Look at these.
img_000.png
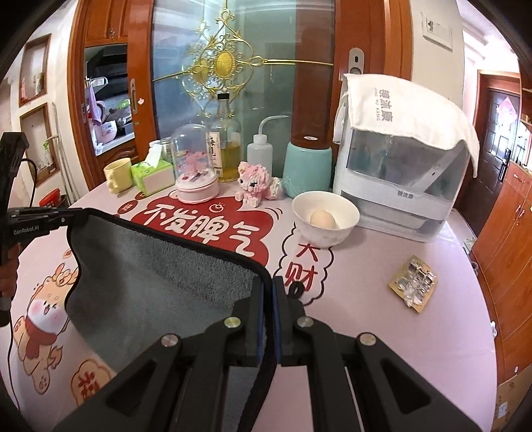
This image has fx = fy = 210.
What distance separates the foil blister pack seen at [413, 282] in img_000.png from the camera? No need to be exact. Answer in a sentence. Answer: Measured from the camera, the foil blister pack seen at [413, 282] in img_000.png is 27 centimetres away.
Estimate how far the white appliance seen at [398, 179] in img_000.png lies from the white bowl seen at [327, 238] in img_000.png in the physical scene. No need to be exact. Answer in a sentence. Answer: The actual distance between the white bowl seen at [327, 238] in img_000.png and the white appliance seen at [398, 179] in img_000.png is close to 17 centimetres.
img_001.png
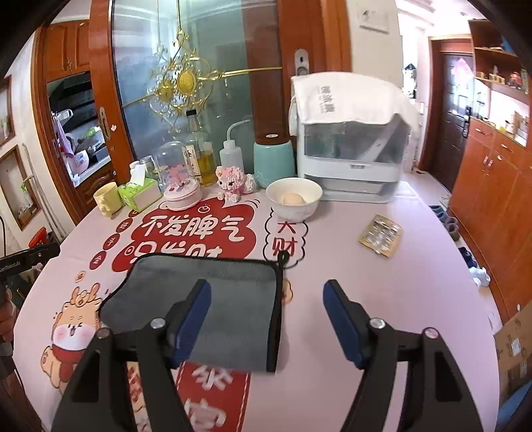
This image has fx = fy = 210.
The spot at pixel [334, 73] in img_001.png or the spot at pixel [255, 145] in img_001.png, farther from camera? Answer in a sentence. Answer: Comparing the spot at pixel [255, 145] in img_001.png and the spot at pixel [334, 73] in img_001.png, the more distant object is the spot at pixel [255, 145] in img_001.png.
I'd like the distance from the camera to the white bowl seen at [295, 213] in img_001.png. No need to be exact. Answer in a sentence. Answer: Looking through the camera, the white bowl seen at [295, 213] in img_001.png is about 39 centimetres away.
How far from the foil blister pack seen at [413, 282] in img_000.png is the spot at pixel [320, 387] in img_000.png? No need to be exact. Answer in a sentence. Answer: distance from the spot at pixel [320, 387] in img_000.png to the foil blister pack seen at [413, 282] in img_000.png is roughly 32 centimetres
